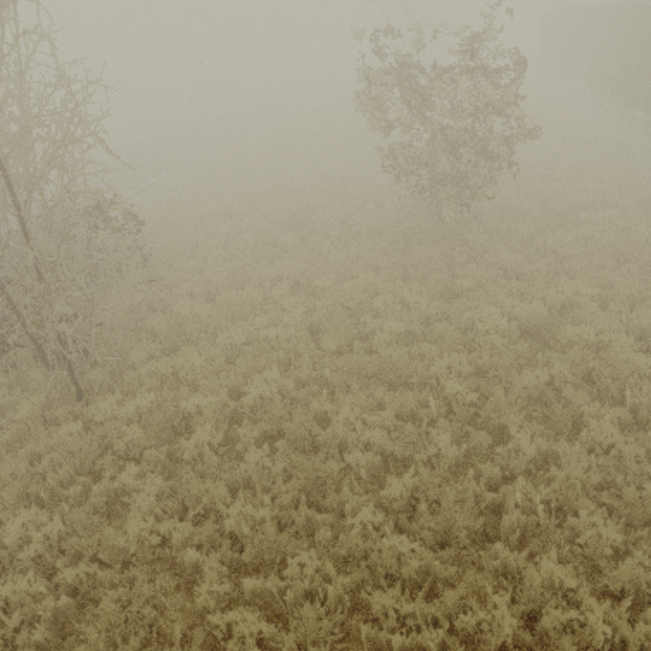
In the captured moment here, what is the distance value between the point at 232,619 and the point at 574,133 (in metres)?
24.8

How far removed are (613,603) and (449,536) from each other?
172 cm

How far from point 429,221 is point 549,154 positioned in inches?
326

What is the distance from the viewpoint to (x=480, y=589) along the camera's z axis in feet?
21.0

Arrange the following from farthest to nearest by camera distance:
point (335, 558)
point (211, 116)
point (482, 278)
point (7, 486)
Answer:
point (211, 116), point (482, 278), point (7, 486), point (335, 558)

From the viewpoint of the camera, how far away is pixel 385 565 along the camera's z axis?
243 inches

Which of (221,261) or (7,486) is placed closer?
(7,486)

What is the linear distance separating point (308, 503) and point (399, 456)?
1364 mm

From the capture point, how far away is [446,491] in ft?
21.9

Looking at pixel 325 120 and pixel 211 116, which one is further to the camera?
pixel 211 116

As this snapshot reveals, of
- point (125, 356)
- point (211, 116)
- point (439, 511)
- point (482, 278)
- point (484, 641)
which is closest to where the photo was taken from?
point (484, 641)

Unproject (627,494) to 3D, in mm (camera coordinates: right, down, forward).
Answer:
(3514, 1916, 6772)

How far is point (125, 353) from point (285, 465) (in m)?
4.44

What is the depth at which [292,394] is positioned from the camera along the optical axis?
938 centimetres

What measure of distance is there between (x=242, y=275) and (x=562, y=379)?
729cm

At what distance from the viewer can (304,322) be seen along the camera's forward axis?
1147 centimetres

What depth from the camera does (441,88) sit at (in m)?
13.3

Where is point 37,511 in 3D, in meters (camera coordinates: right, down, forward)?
(-3.97, 2.50, 7.96)

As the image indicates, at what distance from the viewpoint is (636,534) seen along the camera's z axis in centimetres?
679

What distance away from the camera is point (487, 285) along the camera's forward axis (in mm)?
12098

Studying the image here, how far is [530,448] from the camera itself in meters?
7.41

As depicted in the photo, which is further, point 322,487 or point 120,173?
point 120,173

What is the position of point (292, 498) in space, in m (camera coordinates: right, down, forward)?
(-0.42, 2.13, 7.33)
